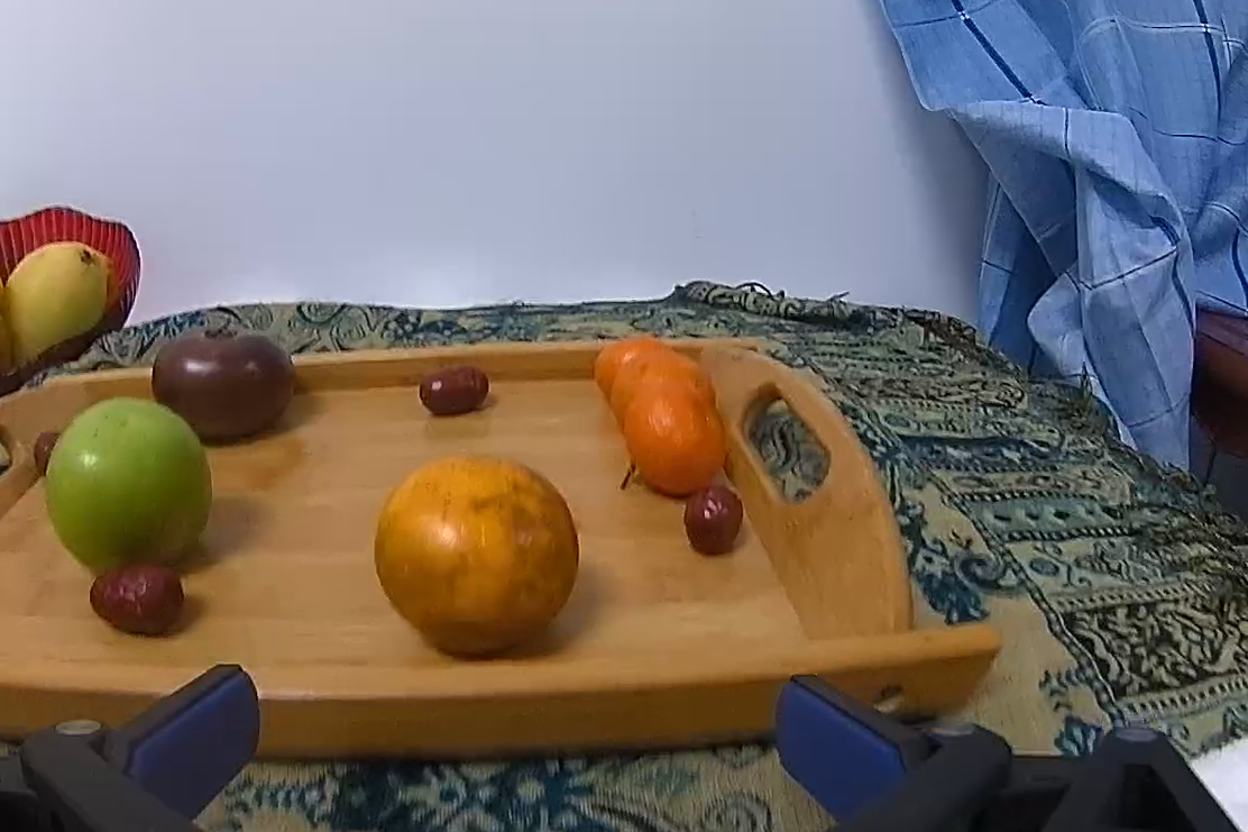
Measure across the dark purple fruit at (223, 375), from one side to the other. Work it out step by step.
Physical span ≈ 5.0 cm
Edges: (223, 331), (223, 444)
Span in the image = 444 - 331 = 113 px
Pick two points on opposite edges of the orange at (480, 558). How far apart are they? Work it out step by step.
Physical span ≈ 5.3 cm
Edges: (374, 558), (579, 558)
Span in the image = 579 - 374 = 205 px
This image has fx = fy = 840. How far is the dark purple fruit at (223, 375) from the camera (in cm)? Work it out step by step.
Distance from the camera = focal length · physical span / span in the image = 840 · 5.0 / 113 = 37.2 cm
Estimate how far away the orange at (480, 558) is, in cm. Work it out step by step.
Distance from the camera = focal length · physical span / span in the image = 840 · 5.3 / 205 = 21.7 cm
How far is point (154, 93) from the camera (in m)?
0.677
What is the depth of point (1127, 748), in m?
0.071
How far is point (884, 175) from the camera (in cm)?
70.4
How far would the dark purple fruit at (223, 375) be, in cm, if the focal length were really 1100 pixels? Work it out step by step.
Distance from the camera = focal length · physical span / span in the image = 1100 · 5.0 / 113 = 48.7 cm
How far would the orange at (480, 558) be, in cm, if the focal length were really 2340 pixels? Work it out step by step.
Distance from the camera = focal length · physical span / span in the image = 2340 · 5.3 / 205 = 60.5 cm
